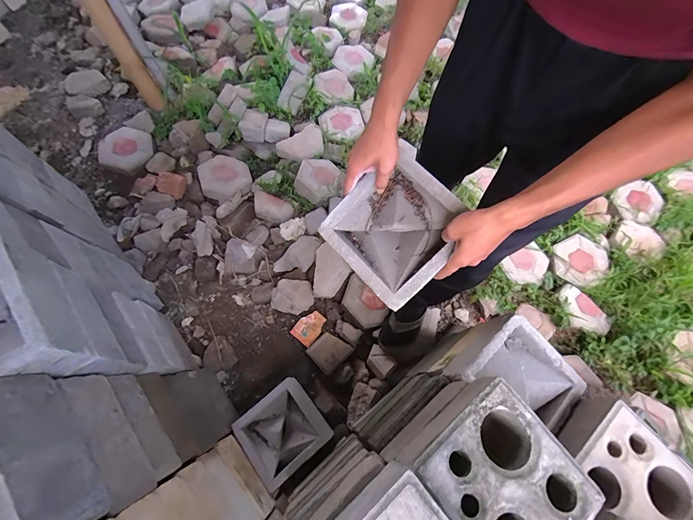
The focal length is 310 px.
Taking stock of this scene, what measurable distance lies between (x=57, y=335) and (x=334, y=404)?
729mm

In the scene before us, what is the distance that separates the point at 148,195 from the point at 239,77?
762 millimetres

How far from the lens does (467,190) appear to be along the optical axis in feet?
4.18

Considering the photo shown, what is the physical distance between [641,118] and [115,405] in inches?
31.72

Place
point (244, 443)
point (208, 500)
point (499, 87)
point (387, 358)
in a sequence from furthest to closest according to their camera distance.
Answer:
point (387, 358) > point (244, 443) > point (208, 500) > point (499, 87)

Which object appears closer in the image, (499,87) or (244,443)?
(499,87)

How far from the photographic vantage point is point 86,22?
167.2cm

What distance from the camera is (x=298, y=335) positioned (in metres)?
1.05

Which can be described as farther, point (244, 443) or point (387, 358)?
point (387, 358)

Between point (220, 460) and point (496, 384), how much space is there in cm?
64.8

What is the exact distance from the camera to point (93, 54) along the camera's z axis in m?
1.55

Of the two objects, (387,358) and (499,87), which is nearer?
(499,87)

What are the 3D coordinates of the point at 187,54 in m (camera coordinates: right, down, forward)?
(-0.815, -1.053, 1.600)

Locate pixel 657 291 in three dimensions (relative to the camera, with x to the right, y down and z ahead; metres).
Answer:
(1.095, 0.111, 1.101)

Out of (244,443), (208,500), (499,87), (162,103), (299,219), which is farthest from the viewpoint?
(162,103)

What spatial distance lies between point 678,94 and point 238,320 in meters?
1.10

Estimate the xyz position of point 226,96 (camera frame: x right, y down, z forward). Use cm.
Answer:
(-52.7, -72.3, 137.8)

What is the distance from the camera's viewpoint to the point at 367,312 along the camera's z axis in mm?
1068

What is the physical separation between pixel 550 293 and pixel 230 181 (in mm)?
1302

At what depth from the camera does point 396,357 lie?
3.294 ft

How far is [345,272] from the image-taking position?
1076 millimetres

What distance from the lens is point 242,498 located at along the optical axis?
70.2cm

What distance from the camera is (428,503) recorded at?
1.131 ft
